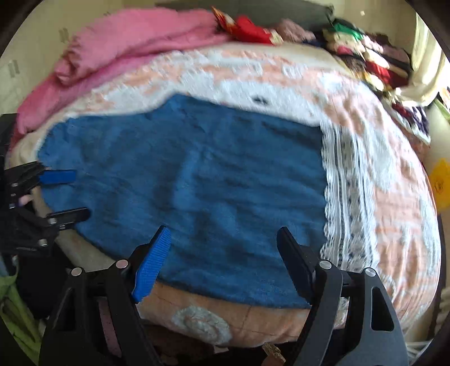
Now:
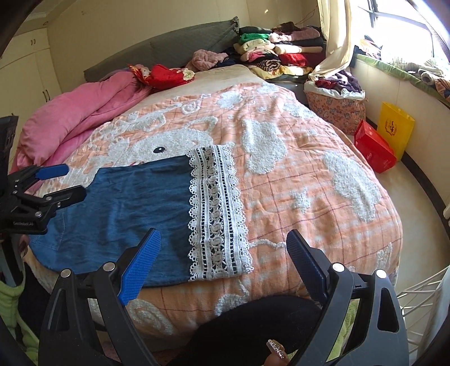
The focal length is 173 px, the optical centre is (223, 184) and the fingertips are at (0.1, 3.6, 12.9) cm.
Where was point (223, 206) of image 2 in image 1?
[363, 219]
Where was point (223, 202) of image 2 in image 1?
[363, 213]
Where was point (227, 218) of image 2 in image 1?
[367, 236]
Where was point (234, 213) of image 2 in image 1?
[371, 231]
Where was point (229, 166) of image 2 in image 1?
[364, 167]
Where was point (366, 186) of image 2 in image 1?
[436, 244]
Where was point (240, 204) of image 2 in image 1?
[374, 222]
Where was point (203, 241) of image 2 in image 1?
[340, 261]
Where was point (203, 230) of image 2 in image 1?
[342, 245]
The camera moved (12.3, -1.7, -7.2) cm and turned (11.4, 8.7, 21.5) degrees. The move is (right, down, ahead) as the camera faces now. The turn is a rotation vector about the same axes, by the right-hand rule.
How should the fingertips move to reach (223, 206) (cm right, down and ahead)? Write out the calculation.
Same point in image 1: (363, 219)
Lens distortion: too large to triangulate
Depth by eye ≈ 21.0 cm
Right of the camera = (x - centre x) × depth / focal length = (223 - 223) × 21.0 / 173 = 0.0 cm
Down from the camera = (y - centre y) × depth / focal length = (206 - 184) × 21.0 / 173 = 2.7 cm
From the fingertips = (right, down, depth) - fingertips = (0.0, 2.7, 21.0) - (0.1, 3.6, 12.9) = (-0.1, -0.9, 8.1) cm
Would the fingertips close on that exact spot? no
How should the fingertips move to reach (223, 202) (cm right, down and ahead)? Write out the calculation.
Same point in image 1: (363, 213)
Lens distortion: too large to triangulate
Depth by eye ≈ 21.4 cm
Right of the camera = (x - centre x) × depth / focal length = (223 - 223) × 21.4 / 173 = 0.0 cm
Down from the camera = (y - centre y) × depth / focal length = (202 - 184) × 21.4 / 173 = 2.2 cm
From the fingertips = (right, down, depth) - fingertips = (0.0, 2.2, 21.4) - (0.1, 3.6, 12.9) = (-0.1, -1.4, 8.5) cm
Would the fingertips close on that exact spot? no
